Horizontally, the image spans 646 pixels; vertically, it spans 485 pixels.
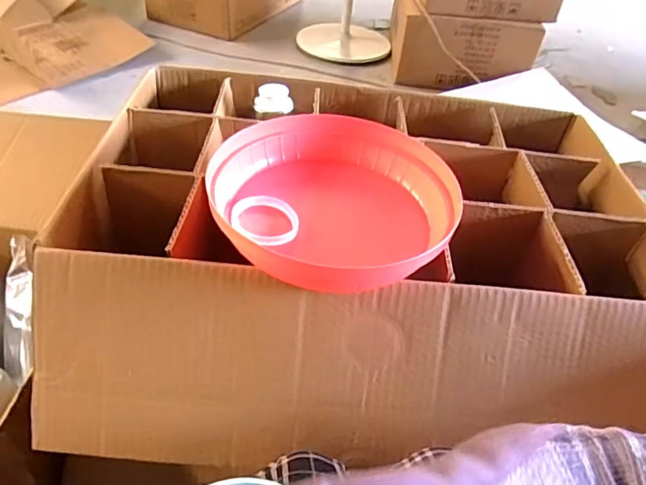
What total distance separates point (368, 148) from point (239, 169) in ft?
0.470

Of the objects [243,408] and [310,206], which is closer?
[243,408]

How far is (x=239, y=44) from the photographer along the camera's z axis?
2.057 metres

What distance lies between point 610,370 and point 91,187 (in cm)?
53.8

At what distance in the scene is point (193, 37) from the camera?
2088 mm

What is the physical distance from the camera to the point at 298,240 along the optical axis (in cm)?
46.2

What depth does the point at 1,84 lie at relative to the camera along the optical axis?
159.9 centimetres

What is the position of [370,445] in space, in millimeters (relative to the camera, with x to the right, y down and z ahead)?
(43, 181, 454)

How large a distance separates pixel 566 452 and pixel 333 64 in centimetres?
201.8

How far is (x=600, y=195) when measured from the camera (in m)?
0.661

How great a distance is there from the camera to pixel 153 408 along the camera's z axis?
44.8cm

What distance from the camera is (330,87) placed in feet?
2.373

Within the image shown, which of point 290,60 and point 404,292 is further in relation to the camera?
point 290,60

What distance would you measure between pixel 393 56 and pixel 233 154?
177.4 centimetres

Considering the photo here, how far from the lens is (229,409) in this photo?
451mm

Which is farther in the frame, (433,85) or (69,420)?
(433,85)

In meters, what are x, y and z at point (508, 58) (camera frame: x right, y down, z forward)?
(0.690, -0.687, 1.887)

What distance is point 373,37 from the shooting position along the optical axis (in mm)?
2171

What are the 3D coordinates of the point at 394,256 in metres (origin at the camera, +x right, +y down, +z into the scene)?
(0.064, 0.013, 0.455)

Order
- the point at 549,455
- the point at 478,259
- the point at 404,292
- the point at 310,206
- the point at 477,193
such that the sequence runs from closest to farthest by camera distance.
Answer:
the point at 549,455
the point at 404,292
the point at 310,206
the point at 478,259
the point at 477,193

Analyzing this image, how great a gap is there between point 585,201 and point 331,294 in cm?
44.6

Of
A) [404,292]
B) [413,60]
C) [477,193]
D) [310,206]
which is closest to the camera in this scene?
[404,292]

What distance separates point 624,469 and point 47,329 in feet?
1.416
